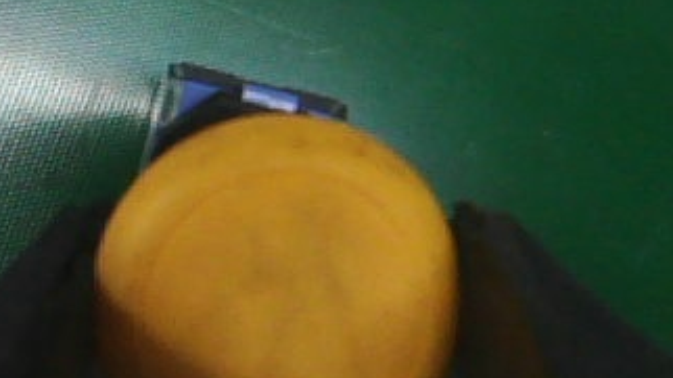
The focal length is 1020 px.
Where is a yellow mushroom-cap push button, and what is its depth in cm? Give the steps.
Position in the image: (279, 266)
Opposite edges: (99, 302), (456, 302)
Size in pixels = 456 - 99 = 357 px
Physical size ≈ 3.8 cm
Distance from the camera = focal length · physical size / size in pixels = 1020 · 3.8 / 357 = 10.9 cm
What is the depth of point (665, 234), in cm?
21.2
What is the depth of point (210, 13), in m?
0.202
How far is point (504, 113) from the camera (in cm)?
20.9
